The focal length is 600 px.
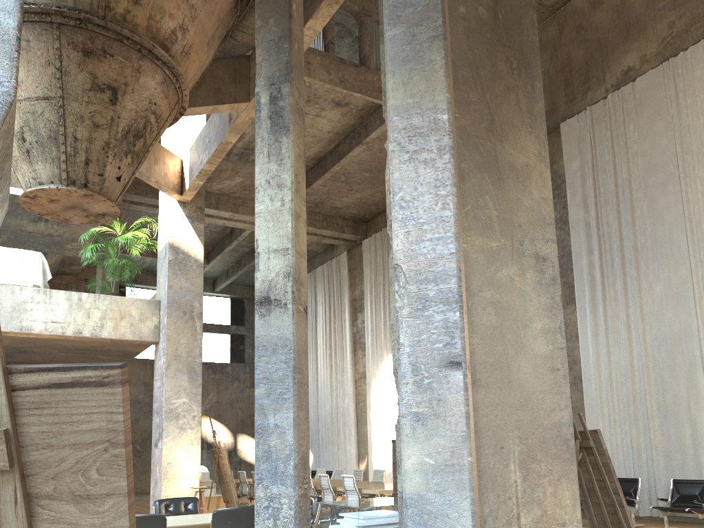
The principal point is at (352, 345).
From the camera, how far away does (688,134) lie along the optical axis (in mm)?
11142

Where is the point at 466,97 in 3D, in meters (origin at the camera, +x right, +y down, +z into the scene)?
(0.80, -1.74, 4.23)

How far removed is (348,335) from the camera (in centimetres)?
2154

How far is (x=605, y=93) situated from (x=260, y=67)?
35.0 feet

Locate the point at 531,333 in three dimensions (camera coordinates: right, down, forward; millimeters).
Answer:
(1237, -82, 4175)

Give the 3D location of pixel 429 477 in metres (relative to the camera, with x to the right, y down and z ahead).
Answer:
(0.35, 0.60, 2.76)

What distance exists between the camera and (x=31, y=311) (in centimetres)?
916

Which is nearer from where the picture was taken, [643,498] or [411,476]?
[411,476]

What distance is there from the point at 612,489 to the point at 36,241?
13.0m

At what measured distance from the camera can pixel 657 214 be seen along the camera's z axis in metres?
11.6

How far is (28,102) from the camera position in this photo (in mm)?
4921

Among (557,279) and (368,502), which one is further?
(368,502)

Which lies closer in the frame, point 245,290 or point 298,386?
point 298,386

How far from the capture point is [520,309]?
4159mm

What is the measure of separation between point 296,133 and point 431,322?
2.64 metres

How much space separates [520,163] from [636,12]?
35.5ft

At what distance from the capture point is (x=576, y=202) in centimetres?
1328

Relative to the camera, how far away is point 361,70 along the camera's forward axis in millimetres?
12760

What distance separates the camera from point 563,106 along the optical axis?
13977mm

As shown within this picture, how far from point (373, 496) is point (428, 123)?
11.3m

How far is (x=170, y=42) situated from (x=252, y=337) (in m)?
23.6

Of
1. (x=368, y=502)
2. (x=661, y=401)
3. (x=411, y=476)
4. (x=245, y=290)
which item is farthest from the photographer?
(x=245, y=290)

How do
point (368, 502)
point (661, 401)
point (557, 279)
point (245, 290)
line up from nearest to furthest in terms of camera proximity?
point (557, 279) → point (661, 401) → point (368, 502) → point (245, 290)
